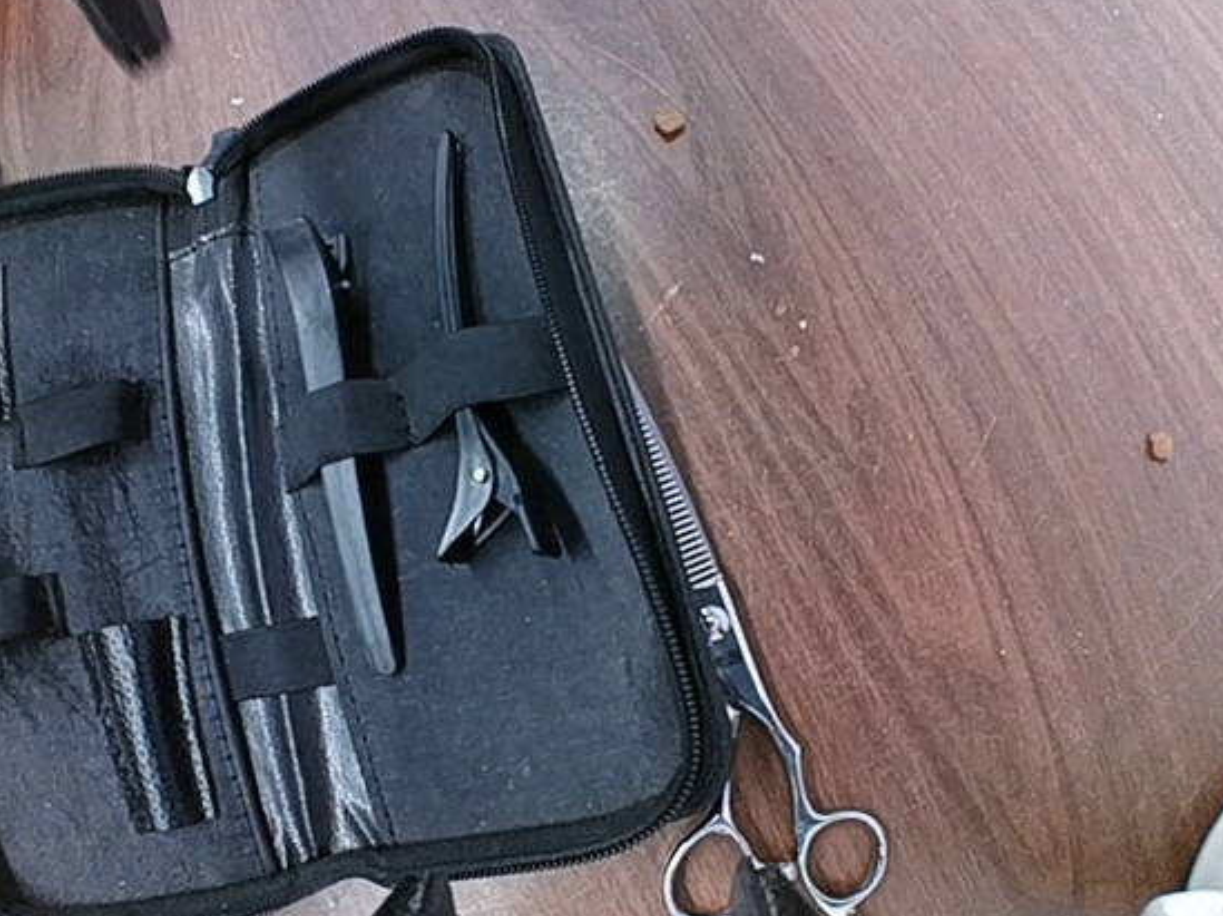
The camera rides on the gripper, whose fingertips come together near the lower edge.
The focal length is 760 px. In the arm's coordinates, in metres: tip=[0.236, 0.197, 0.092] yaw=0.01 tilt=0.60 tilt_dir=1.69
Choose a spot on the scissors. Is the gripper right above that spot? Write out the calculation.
Scissors: at (749, 700)
Where the gripper would land: (614, 807)
Offset right in the image: about 0.032 m
Offset up in the image: about 0.021 m
Image right, in the arm's axes = (cos(yaw), sin(yaw)) = (cos(0.01), sin(0.01)) = (1.000, 0.010)
Image up, in the arm's axes = (-sin(yaw), cos(yaw)) = (-0.010, 1.000)
Move = offset right * image right + offset up * image up = 0.032 * (1.000, 0.010) + 0.021 * (-0.010, 1.000) = (0.032, 0.021) m
Target = tip + move = (0.236, 0.197) + (0.032, 0.021) = (0.268, 0.218) m
Length of the move = sqrt(0.032^2 + 0.021^2) = 0.038 m
Lined up (within 0.02 m)? 0.038 >= 0.02, so no
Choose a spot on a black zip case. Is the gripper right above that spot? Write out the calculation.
Black zip case: at (292, 589)
Where the gripper would land: (614, 807)
Offset right in the image: about -0.080 m
Offset up in the image: about 0.050 m
Image right, in the arm's axes = (cos(yaw), sin(yaw)) = (cos(0.01), sin(0.01)) = (1.000, 0.010)
Image up, in the arm's axes = (-sin(yaw), cos(yaw)) = (-0.010, 1.000)
Move = offset right * image right + offset up * image up = -0.080 * (1.000, 0.010) + 0.050 * (-0.010, 1.000) = (-0.081, 0.049) m
Target = tip + move = (0.236, 0.197) + (-0.081, 0.049) = (0.155, 0.246) m
Length of the move = sqrt((-0.081)^2 + 0.049^2) = 0.095 m
Lined up (within 0.02 m)? 0.095 >= 0.02, so no
